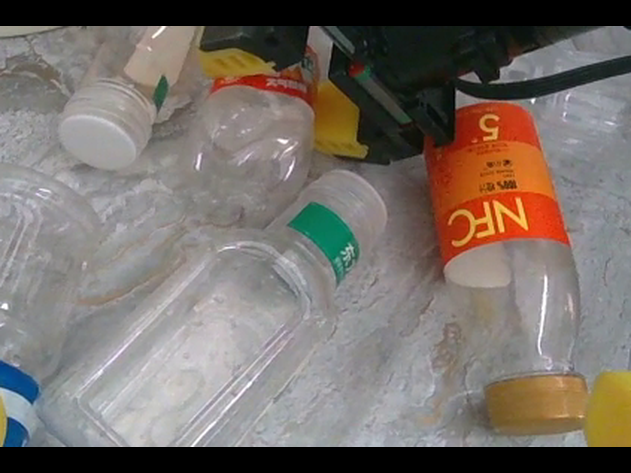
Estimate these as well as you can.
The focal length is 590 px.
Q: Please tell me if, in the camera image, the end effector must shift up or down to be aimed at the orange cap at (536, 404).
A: Down
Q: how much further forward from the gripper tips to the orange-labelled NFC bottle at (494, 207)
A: ~16.3 cm
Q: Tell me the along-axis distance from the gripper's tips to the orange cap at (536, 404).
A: ~10.3 cm
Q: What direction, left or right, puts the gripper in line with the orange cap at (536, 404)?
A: Right
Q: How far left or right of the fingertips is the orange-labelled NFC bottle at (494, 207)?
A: 9.0 cm to the right
